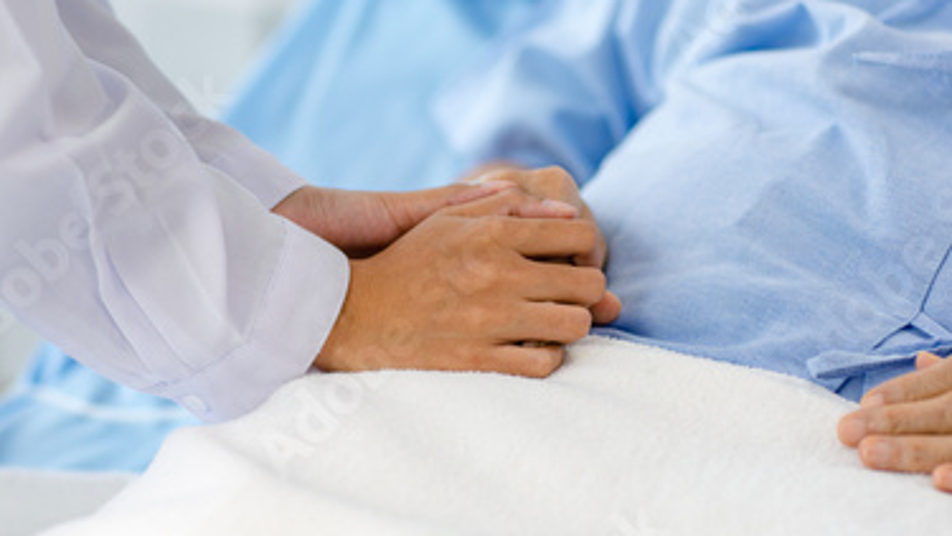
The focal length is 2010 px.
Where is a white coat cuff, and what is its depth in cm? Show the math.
Position in the image: (275, 334)
Edges: (204, 420), (338, 250)
Size in the image = √((338 − 204)² + (420 − 250)²) = 216 px
Real size ≈ 10.5 cm
Depth = focal length × real size ÷ size in the image = 2010 × 10.5 ÷ 216 = 97.7 cm
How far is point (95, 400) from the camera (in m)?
1.34
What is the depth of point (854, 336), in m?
0.99
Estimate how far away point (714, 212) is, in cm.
104.8
